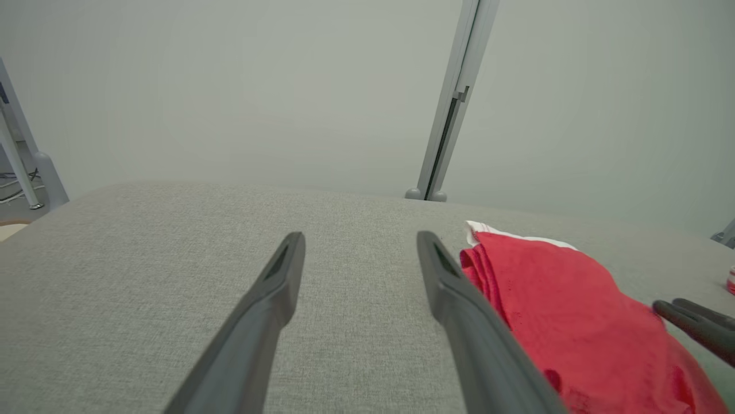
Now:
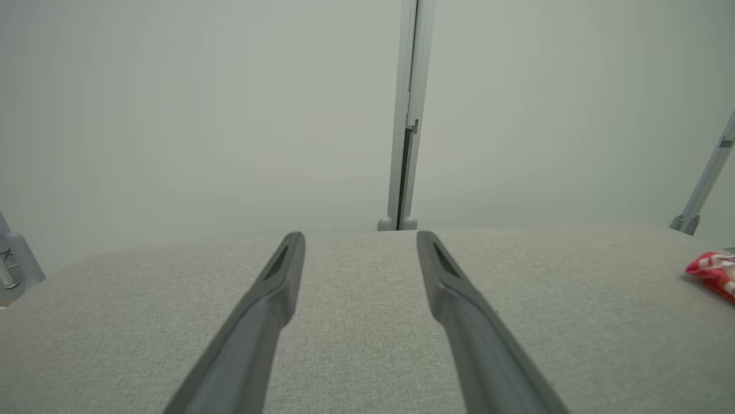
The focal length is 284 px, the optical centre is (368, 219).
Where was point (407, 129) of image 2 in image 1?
[454, 97]
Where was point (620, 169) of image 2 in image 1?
[671, 172]
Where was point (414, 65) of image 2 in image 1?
[476, 24]
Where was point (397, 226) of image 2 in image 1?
[425, 198]
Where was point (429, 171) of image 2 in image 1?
[469, 144]
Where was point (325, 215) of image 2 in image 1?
[354, 177]
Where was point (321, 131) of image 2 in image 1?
[363, 86]
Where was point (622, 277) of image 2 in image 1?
[678, 282]
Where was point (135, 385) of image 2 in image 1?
[165, 317]
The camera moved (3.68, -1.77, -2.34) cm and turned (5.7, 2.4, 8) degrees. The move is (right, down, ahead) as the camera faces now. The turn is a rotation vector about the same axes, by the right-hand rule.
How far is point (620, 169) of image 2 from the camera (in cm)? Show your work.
In image 1: (671, 172)
Lens distortion: too large to triangulate
Depth ≈ 82.6 cm
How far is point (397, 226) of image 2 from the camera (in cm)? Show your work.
In image 1: (425, 198)
Lens distortion: small
Without the rotation = (425, 198) rotated by (-5.7, -2.4, -8) degrees = (411, 219)
Disparity in x = 411 - 397 = 14 px
Pixels from centre = 411 - 368 = 43 px
Depth = (focal length · move right - pixels from centre · move ahead) / disparity = (284 · 3.68 - 43 · (-2.34)) / 14 = (1045.12 - (-100.62)) / 14 = 1145.74 / 14 = 81.8 cm
